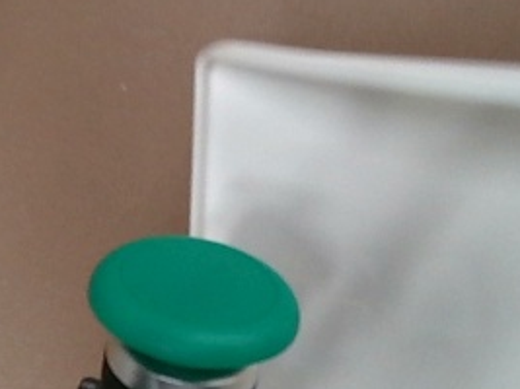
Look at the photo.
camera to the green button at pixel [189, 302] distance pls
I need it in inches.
5.5 inches

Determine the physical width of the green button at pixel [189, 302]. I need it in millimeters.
39 millimeters

